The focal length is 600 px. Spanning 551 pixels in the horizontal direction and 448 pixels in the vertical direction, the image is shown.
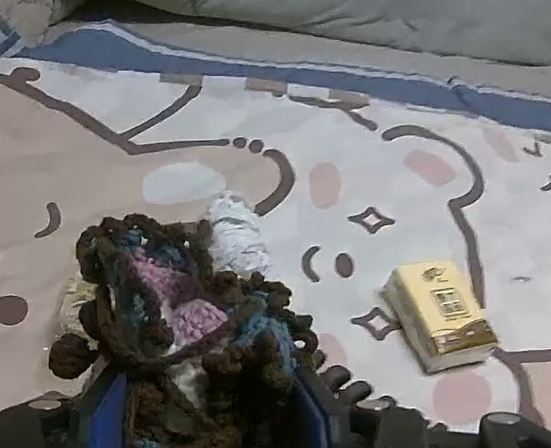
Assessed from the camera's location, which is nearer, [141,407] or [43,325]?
[141,407]

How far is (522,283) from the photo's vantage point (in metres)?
0.457

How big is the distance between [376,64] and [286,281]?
0.364 meters

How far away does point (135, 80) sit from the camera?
535 mm

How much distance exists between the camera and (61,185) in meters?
0.454

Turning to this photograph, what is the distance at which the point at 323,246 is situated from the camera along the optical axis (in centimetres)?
45.0

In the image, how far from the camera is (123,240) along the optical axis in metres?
0.159

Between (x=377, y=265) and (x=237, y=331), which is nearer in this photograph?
(x=237, y=331)

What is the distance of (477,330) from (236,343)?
0.282m

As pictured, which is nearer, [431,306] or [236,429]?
[236,429]

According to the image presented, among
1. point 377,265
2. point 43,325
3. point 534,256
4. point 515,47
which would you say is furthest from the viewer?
point 515,47

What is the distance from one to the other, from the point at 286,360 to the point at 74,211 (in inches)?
13.35

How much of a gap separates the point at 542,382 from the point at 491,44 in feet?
1.673

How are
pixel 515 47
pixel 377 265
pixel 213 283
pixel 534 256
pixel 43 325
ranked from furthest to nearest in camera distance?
1. pixel 515 47
2. pixel 534 256
3. pixel 377 265
4. pixel 43 325
5. pixel 213 283

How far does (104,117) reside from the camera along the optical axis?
0.509 metres

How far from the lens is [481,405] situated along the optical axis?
367mm

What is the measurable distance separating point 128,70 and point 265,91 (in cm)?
13.0

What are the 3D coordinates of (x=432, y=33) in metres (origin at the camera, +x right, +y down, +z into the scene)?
(0.206, -0.245, 0.734)

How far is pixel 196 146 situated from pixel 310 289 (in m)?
0.168

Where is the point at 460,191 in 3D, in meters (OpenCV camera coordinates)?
(0.165, -0.030, 0.518)

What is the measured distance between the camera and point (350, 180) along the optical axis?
50.3 cm

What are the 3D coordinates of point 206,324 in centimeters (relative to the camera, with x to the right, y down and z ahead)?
(-1.7, 2.4, 14.4)

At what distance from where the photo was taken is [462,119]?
58.1cm
